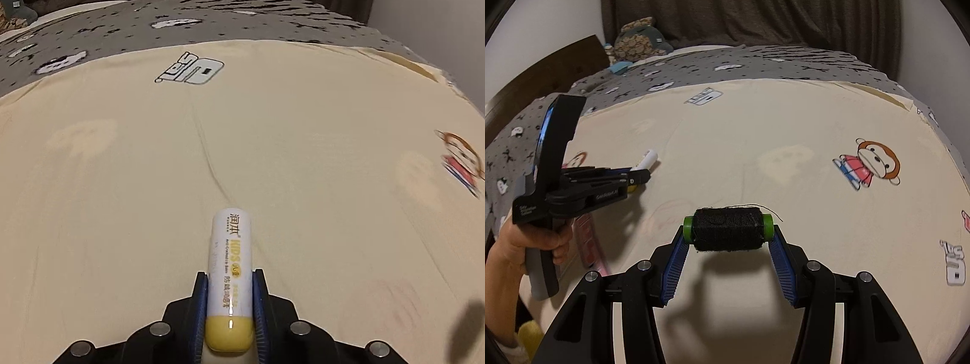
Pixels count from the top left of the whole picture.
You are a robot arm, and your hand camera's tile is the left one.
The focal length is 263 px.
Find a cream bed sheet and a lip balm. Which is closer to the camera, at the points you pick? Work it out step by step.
Cream bed sheet: at (102, 194), depth ≈ 15.9 cm
Lip balm: at (230, 275), depth ≈ 11.1 cm
Compare the depths: 11.1 < 15.9
Closer: lip balm
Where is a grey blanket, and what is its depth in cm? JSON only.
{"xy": [187, 30], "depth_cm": 36.2}
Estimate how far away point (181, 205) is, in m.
0.16
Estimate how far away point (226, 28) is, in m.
0.37
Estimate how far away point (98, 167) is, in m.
0.17
